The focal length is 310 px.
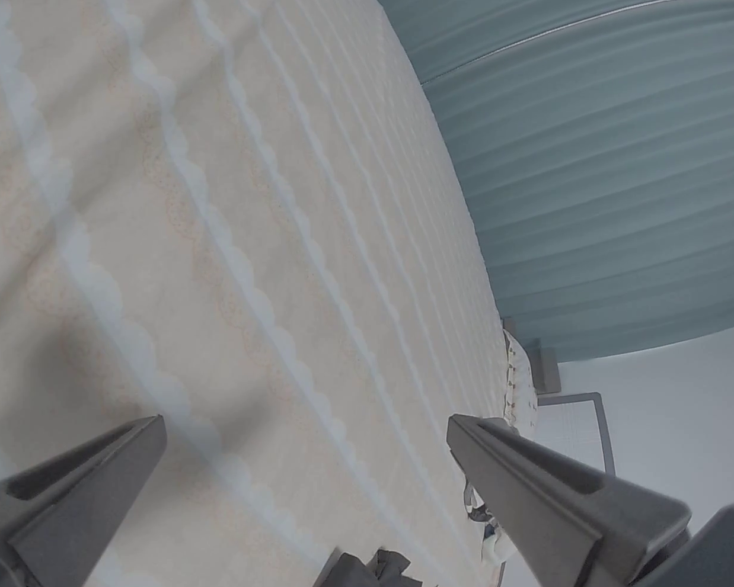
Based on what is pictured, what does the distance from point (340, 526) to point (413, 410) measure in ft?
0.56

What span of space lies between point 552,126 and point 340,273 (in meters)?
1.47

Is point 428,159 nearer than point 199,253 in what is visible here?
No

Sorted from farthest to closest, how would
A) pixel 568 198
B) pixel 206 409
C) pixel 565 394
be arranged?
pixel 565 394 > pixel 568 198 > pixel 206 409

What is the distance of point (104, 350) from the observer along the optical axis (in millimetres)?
97

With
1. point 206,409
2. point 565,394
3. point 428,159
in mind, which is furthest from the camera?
point 565,394

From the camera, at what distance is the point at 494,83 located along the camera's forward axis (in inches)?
46.70

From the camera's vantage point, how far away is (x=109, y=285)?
102 mm

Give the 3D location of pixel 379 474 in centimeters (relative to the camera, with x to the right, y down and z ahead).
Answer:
(1.7, 17.4, 27.7)

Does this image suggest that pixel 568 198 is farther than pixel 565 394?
No

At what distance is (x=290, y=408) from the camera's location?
19.0cm

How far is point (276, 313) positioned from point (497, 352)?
42.90 inches

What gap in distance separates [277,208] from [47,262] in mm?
150

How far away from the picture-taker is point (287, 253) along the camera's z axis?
210mm

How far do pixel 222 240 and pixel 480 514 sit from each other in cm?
68.8

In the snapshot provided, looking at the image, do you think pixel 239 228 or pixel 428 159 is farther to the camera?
pixel 428 159

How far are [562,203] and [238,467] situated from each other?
1.66 metres

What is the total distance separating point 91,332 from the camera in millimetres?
93

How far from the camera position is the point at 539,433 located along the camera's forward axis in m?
1.36

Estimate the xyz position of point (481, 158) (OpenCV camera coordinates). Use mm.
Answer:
(564, -629, 1383)

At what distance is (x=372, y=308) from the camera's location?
306 millimetres

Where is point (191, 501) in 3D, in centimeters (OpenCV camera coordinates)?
(-8.0, 10.4, 11.8)

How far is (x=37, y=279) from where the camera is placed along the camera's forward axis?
74mm
